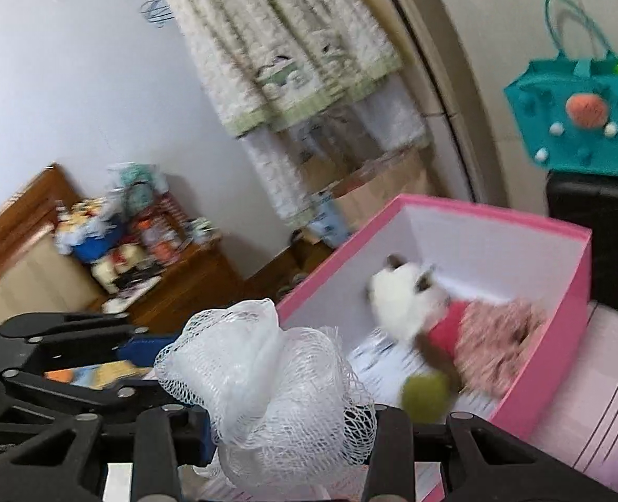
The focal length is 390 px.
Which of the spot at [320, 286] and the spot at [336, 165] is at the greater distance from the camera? the spot at [336, 165]
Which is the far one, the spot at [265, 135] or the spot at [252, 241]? the spot at [252, 241]
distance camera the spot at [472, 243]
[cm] roughly 35.0 centimeters
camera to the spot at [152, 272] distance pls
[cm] roughly 126.8 centimeters
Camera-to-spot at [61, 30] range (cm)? roughly 110.4 centimeters
